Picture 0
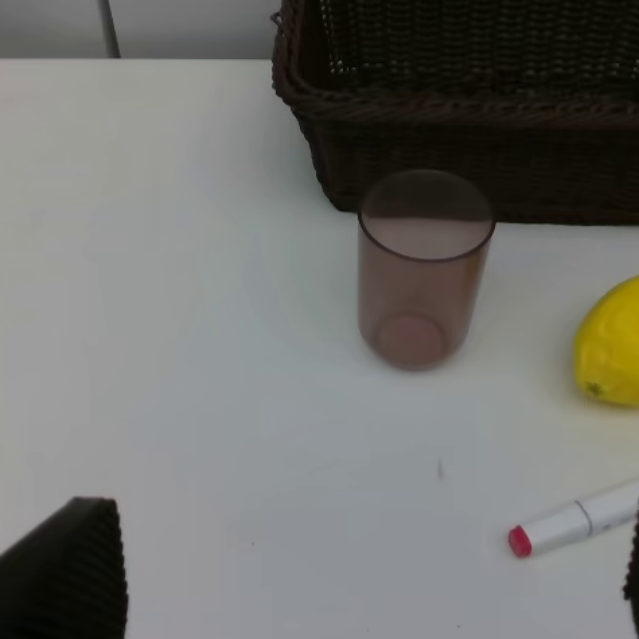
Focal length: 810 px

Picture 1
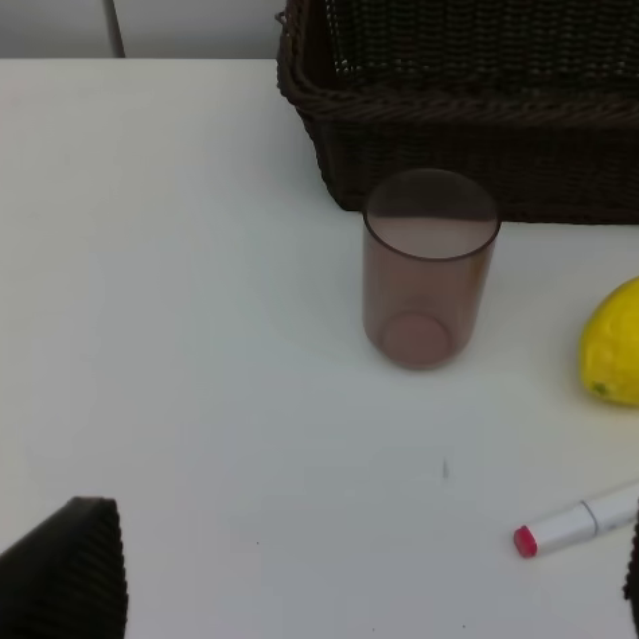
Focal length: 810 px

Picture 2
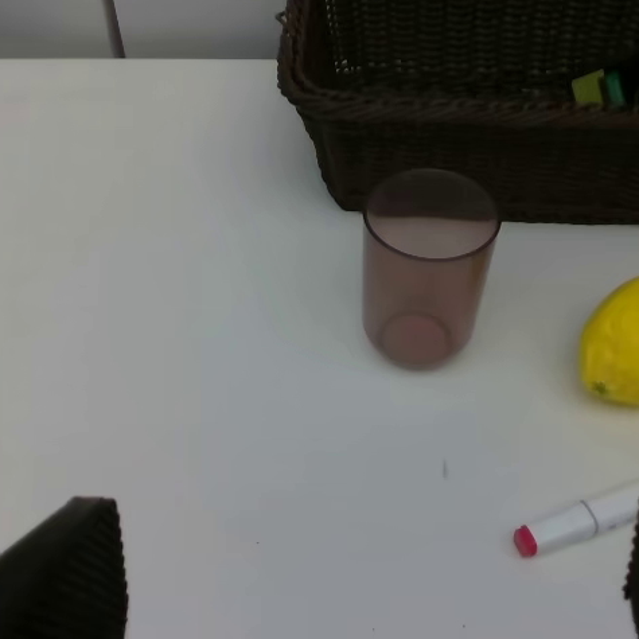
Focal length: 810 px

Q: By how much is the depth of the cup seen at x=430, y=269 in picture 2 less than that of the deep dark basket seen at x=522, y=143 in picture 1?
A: 8.7 centimeters
